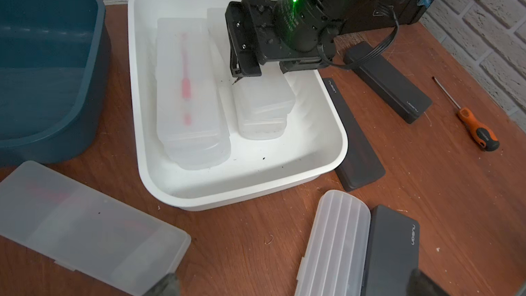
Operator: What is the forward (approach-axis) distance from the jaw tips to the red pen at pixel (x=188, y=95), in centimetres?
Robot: 23.1 centimetres
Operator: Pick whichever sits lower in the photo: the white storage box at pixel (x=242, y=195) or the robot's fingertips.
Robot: the robot's fingertips
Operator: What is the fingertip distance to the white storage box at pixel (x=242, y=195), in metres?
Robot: 0.156 metres
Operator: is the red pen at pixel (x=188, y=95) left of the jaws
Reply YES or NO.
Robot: YES
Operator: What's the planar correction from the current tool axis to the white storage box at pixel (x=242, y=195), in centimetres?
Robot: left by 5.6 centimetres, then down by 6.3 centimetres
